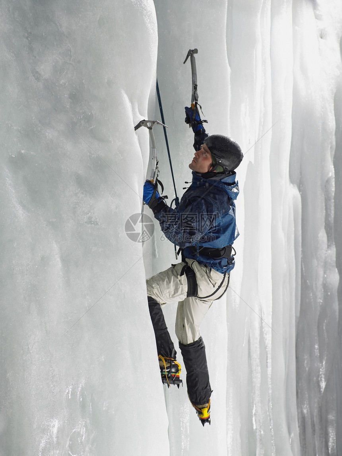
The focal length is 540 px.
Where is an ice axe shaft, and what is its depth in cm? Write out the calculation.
Position in the image: (152, 145)
Opposite edges: (148, 120), (156, 179)
Apparent span = sqrt((156 - 148)^2 + (179 - 120)^2) = 60 px
Physical span: about 37.3 cm
Depth = focal length * physical span / apparent span = 540 * 37.3 / 60 = 335.7 cm
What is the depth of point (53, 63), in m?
2.768
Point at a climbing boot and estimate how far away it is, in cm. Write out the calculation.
Position in the image: (170, 371)
Opposite edges: (161, 354), (178, 388)
Apparent span = sqrt((178 - 161)^2 + (388 - 354)^2) = 38 px
Physical span: about 24.5 cm
Depth = focal length * physical span / apparent span = 540 * 24.5 / 38 = 348.2 cm
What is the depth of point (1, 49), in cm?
258.2
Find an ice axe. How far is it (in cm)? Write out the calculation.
Position in the image: (195, 88)
Opposite edges: (192, 49), (195, 126)
Apparent span = sqrt((195 - 192)^2 + (126 - 49)^2) = 77 px
Physical span: about 55.5 cm
Depth = focal length * physical span / apparent span = 540 * 55.5 / 77 = 389.2 cm
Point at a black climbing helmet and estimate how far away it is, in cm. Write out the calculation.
Position in the image: (224, 152)
Opposite edges: (210, 136), (237, 167)
Apparent span = sqrt((237 - 210)^2 + (167 - 136)^2) = 41 px
Physical span: about 26.0 cm
Depth = focal length * physical span / apparent span = 540 * 26.0 / 41 = 342.4 cm
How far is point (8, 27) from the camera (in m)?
2.617
